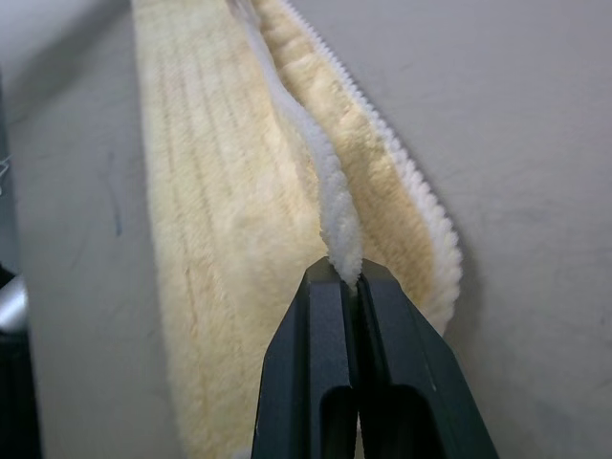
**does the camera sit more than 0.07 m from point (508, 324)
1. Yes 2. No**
1.

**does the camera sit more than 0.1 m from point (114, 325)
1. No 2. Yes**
2.

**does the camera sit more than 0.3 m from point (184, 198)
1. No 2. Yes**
1.

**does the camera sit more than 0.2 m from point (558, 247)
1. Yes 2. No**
2.

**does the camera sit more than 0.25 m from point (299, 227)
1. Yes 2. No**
2.

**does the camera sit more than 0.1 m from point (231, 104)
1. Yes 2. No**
1.

